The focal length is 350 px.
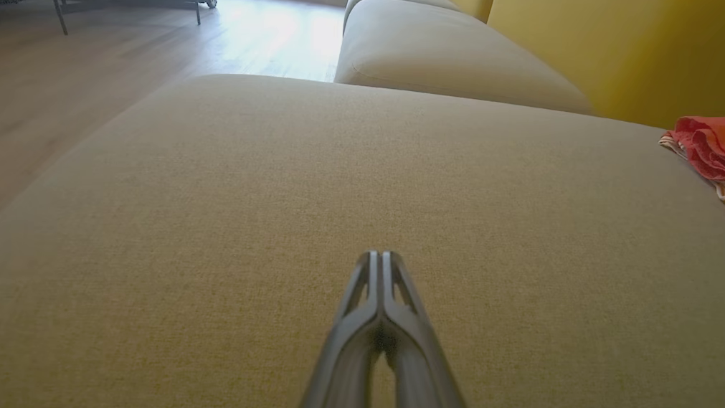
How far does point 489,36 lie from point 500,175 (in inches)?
38.19

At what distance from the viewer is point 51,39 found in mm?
1745

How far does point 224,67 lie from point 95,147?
157.0 centimetres

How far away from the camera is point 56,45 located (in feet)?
5.54

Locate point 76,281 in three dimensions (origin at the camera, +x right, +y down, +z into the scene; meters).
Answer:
(-0.163, 0.044, 0.200)

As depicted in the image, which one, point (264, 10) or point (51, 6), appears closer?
point (51, 6)

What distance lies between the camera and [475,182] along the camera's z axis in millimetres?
306

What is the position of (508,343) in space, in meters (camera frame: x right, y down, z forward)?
(0.087, 0.083, 0.199)

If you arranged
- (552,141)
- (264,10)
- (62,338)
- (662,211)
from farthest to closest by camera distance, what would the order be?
(264,10), (552,141), (662,211), (62,338)

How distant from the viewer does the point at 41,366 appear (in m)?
0.17

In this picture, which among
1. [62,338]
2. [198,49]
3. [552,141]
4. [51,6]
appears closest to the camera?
[62,338]

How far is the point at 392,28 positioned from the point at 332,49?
133.1 cm

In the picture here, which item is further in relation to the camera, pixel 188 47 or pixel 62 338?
pixel 188 47

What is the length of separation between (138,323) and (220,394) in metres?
0.06

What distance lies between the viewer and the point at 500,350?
19.6cm

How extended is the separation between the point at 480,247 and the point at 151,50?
80.58 inches

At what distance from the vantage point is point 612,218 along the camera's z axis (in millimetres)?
287

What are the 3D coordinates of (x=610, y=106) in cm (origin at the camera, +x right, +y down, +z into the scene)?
(54.9, -21.7, 75.8)

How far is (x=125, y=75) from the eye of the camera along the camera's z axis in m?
1.49

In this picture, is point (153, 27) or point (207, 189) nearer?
point (207, 189)

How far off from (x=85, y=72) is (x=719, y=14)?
6.447 feet

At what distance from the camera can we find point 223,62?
1.76m

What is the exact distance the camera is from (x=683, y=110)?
0.68 m
